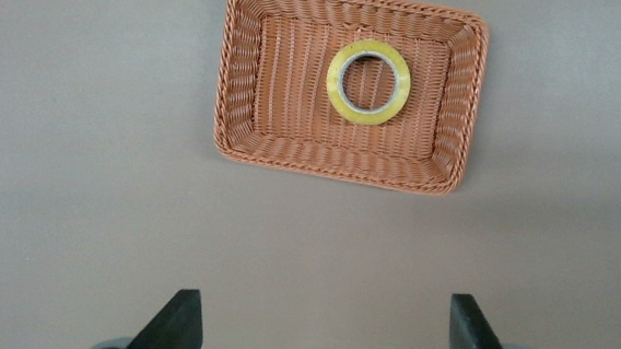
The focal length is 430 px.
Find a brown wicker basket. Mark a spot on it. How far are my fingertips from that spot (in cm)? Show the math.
Where the fingertips would meet: at (326, 317), depth ≈ 16.4 cm
Brown wicker basket: at (285, 31), depth ≈ 61.0 cm
Ahead = object depth - fingertip depth = 61.0 - 16.4 = 44.6 cm
Right of the fingertips ≈ -8.7 cm
Down from the fingertips ≈ -24.3 cm
Straight-line distance = √(ahead² + right² + down²) = √(44.6² + (-8.7)² + (-24.3)²) = 51.5 cm
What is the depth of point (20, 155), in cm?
65.1
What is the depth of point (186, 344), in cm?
13.8
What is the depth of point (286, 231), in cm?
65.7
